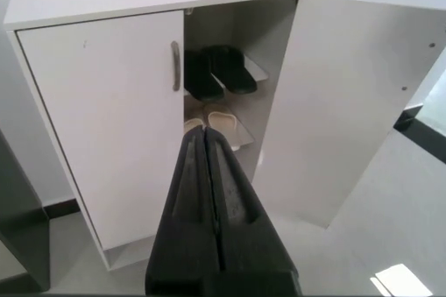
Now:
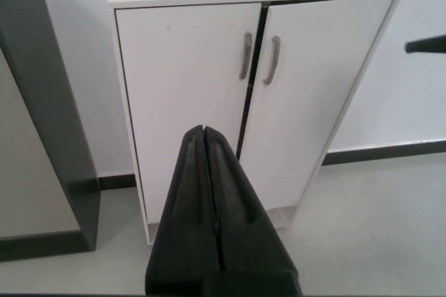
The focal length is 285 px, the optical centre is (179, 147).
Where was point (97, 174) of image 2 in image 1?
[42, 203]
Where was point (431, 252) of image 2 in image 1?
[378, 226]
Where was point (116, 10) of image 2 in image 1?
[17, 31]
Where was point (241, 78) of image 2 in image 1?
[175, 89]
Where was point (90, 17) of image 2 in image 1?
[1, 36]
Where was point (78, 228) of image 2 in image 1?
[24, 270]
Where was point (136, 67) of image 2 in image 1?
[55, 91]
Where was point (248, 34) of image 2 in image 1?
[174, 43]
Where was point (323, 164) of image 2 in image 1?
hidden
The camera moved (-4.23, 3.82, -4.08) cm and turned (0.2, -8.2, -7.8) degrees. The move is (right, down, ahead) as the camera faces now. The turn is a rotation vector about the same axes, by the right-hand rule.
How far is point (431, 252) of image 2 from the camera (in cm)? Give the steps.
Match in image 1: (378, 226)
Lens distortion: too large to triangulate
Estimated depth ~ 94.5 cm
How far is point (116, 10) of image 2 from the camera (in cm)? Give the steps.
Match in image 1: (17, 31)
Lens distortion: small
Corrected for the turn = (17, 31) rotated by (-0.2, 8.2, 7.8) degrees = (83, 22)
Disparity in x = 83 - 116 = -33 px
Pixels from centre = 83 - 179 = -96 px
Depth = (focal length * move right - pixels from centre * move ahead) / disparity = (285 * (-4.23) - (-96) * (-4.08)) / (-33) = (-1205.55 - 391.68) / (-33) = -1597.23 / (-33) = 48.4 cm
